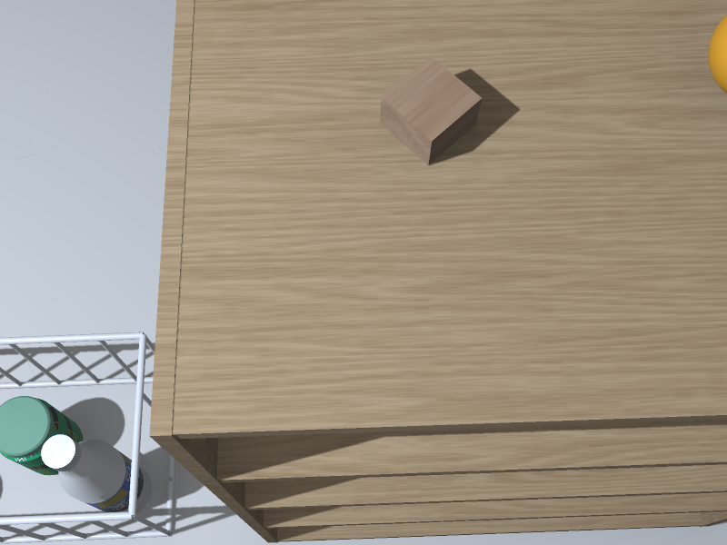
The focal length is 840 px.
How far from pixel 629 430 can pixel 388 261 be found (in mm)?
223

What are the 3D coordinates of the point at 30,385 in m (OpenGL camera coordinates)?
(-0.395, -0.134, -1.000)

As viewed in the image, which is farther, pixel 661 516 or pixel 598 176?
pixel 661 516

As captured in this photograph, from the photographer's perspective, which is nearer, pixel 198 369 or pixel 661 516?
pixel 198 369

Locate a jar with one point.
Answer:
[32, 431]

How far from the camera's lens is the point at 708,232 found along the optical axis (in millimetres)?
456

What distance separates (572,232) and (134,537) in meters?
0.68

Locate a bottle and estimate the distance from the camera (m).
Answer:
(95, 473), 0.802 m

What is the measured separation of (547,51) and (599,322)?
0.560ft

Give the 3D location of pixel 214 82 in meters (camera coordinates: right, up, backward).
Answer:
(-0.087, 0.111, -0.492)

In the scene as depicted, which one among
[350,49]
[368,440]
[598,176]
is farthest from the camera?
[368,440]

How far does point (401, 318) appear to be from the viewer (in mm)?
436

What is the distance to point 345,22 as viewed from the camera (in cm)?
50.9

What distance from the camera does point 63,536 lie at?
934 millimetres

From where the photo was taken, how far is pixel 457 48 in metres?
0.50

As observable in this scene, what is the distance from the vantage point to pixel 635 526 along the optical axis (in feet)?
3.08

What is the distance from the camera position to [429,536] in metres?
0.94

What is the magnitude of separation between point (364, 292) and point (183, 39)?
19.5 centimetres

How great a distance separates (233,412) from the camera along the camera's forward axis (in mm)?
417
